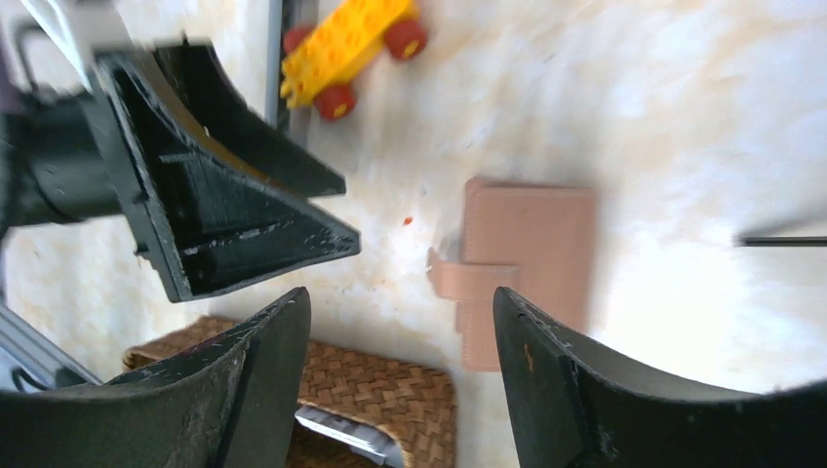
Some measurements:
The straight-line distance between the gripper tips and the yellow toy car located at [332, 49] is 0.187 m.
